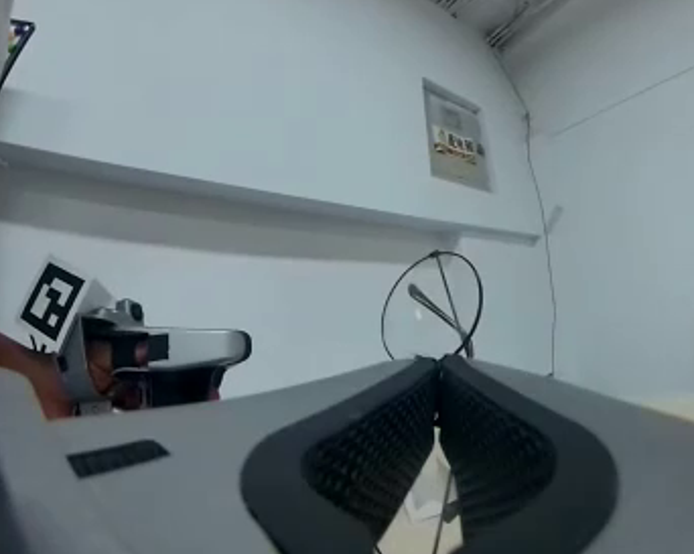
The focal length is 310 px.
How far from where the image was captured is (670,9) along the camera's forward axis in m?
0.63

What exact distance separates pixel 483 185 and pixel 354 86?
0.82 meters

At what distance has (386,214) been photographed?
1123 millimetres

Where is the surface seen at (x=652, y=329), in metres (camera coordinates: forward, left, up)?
(1.065, -1.466, -0.363)

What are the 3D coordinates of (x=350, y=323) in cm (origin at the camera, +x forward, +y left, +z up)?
(114.5, -0.8, -16.7)

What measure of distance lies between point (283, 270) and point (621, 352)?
1.68 m

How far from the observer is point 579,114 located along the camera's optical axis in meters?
1.30

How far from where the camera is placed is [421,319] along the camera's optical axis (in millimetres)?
1271

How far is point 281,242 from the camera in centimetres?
107.9

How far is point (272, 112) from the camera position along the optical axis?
3.093 ft

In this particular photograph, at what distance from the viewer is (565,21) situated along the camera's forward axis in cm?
124.4

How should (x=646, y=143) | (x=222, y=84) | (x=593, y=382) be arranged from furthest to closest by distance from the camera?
1. (x=593, y=382)
2. (x=646, y=143)
3. (x=222, y=84)

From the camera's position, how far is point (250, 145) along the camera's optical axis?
0.90 meters

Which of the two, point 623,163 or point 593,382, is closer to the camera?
point 623,163

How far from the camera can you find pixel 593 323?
1.36m

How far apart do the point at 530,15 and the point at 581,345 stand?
2.29 meters

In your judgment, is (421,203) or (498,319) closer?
(421,203)

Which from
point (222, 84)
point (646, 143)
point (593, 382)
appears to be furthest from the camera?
point (593, 382)

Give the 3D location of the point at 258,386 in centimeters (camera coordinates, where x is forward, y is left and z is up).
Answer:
(98.6, 27.6, -33.4)

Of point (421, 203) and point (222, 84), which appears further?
point (421, 203)

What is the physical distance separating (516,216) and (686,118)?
3.560ft

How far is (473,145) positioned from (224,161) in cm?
123.7

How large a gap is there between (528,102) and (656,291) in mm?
1499
